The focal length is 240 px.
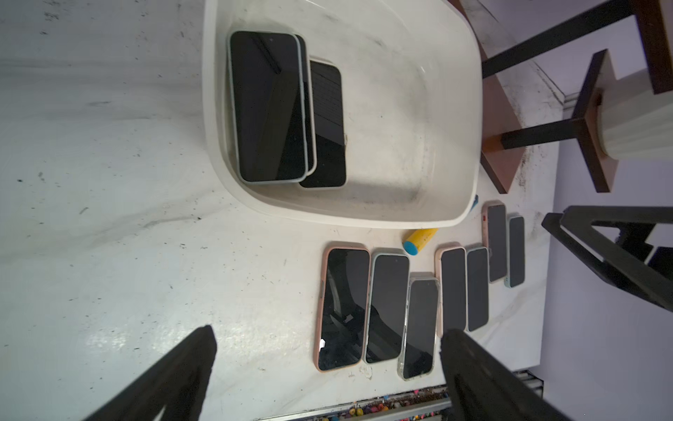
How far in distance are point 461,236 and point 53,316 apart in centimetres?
55.3

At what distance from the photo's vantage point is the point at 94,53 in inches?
8.21

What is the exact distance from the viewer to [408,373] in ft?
1.249

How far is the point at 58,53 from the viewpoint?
7.79 inches

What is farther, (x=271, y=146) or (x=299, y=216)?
(x=271, y=146)

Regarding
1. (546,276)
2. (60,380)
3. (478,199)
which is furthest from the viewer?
(546,276)

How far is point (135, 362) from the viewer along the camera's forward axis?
0.223m

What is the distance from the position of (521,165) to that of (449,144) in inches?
12.82

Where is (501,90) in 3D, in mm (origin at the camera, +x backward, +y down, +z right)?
(-493, -229, 356)

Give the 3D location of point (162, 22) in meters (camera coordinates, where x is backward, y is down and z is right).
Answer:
(-0.231, -0.170, -0.165)

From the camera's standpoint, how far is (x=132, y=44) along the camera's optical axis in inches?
8.69

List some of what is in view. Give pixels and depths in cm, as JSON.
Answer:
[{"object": "phone", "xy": [267, 106], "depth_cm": 25.2}]

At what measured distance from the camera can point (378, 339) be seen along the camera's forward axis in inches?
13.78

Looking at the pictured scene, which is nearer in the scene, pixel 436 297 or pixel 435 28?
pixel 435 28

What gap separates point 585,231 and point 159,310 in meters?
0.374

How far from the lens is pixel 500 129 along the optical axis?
0.495m

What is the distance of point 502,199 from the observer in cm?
53.3

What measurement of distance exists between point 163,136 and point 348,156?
8.40 inches
